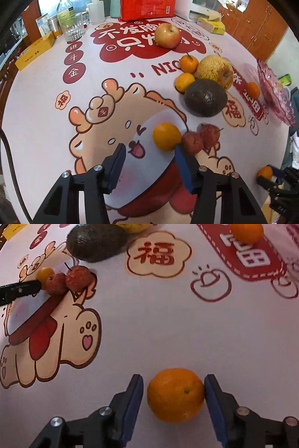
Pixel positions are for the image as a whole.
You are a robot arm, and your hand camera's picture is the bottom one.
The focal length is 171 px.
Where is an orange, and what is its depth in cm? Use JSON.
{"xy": [175, 394], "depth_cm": 9.2}
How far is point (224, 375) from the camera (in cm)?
13.7
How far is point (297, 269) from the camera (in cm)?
17.1
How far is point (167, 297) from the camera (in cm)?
16.7
